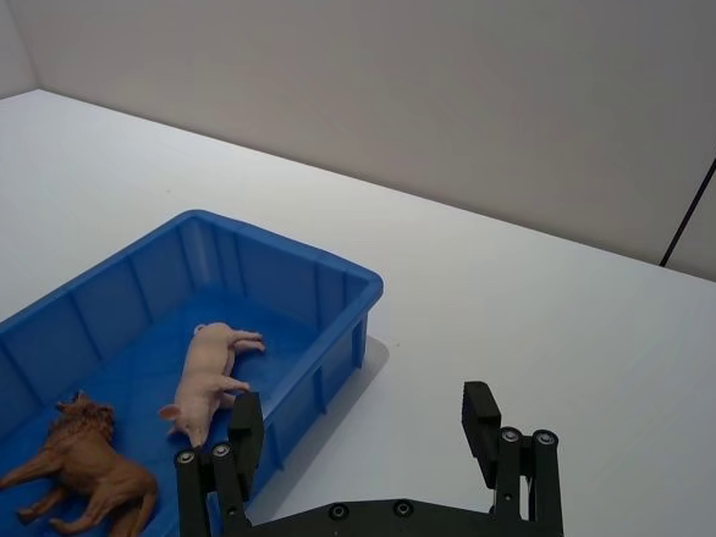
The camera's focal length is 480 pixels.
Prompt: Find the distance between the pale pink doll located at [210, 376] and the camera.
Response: 0.305m or so.

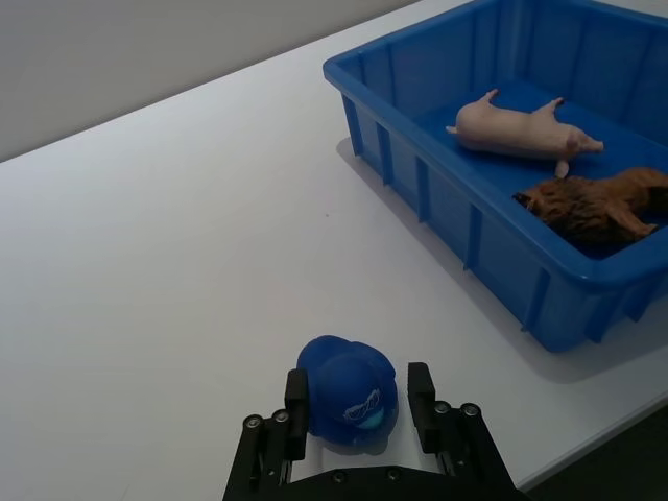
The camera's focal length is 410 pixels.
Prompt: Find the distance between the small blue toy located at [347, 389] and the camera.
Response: 0.155m or so.

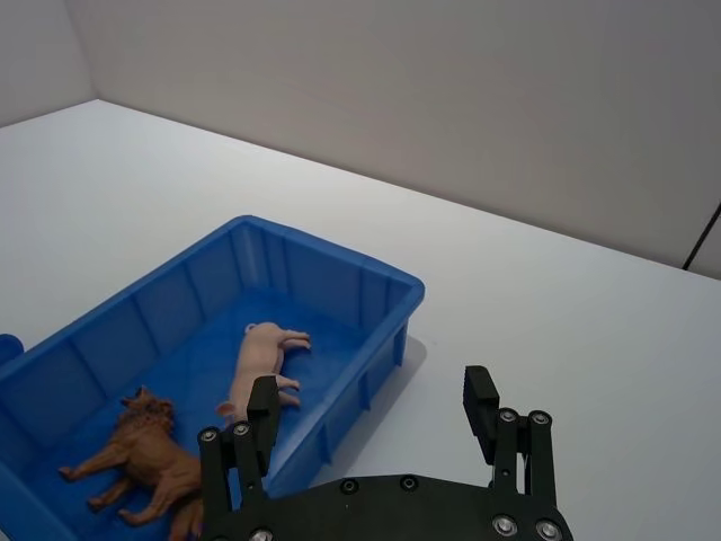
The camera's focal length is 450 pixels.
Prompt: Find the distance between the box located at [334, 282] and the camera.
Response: 0.354m or so.

